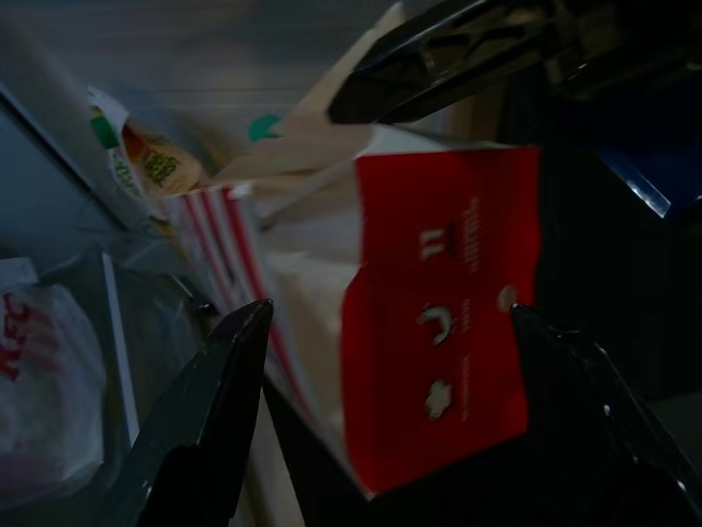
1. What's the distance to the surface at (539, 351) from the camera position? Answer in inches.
3.7
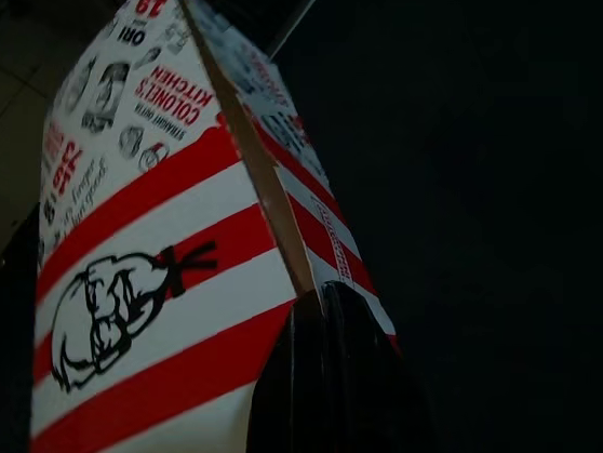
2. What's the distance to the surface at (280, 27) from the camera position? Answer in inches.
24.1
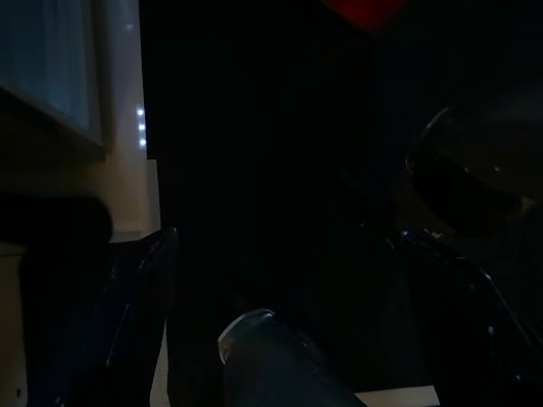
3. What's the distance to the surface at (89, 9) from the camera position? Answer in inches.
21.4
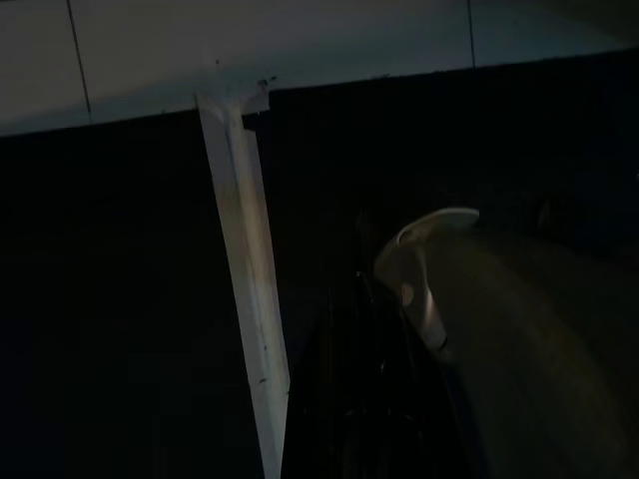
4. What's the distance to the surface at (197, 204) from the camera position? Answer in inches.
22.3
